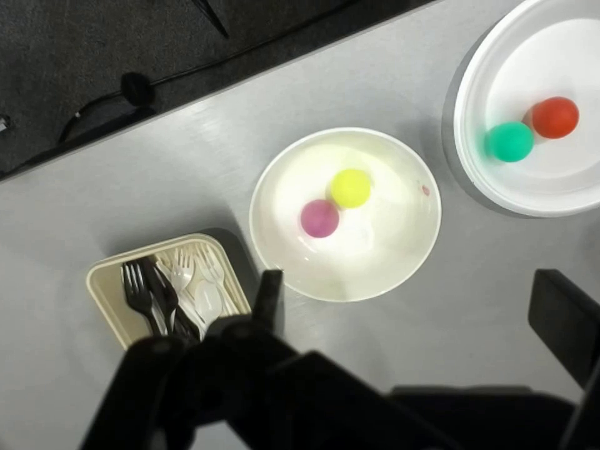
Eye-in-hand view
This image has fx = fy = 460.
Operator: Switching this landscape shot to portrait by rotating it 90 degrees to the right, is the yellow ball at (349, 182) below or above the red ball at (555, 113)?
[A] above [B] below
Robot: [A]
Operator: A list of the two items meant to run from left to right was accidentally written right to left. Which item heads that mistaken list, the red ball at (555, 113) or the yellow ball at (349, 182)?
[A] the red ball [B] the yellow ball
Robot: [A]
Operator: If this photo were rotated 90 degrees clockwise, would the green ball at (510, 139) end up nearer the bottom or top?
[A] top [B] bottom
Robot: [B]
